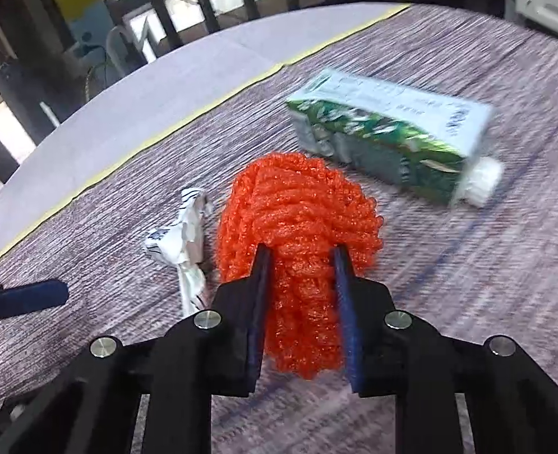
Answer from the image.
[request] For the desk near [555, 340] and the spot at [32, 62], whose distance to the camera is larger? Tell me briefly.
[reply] My answer is the spot at [32, 62].
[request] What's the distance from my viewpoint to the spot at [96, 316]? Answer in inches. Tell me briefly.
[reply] Estimated at 8.0 inches.
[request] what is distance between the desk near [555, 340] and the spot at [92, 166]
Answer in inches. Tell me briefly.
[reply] About 15.5 inches, straight-line.
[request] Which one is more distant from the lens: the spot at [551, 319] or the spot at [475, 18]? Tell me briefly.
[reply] I think the spot at [475, 18].
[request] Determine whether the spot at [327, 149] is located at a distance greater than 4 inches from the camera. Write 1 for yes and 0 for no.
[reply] 1
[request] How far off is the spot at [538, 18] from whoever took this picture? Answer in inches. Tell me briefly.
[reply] 19.0 inches or so.
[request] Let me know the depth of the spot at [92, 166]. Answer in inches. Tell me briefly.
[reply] The spot at [92, 166] sits about 12.5 inches away.
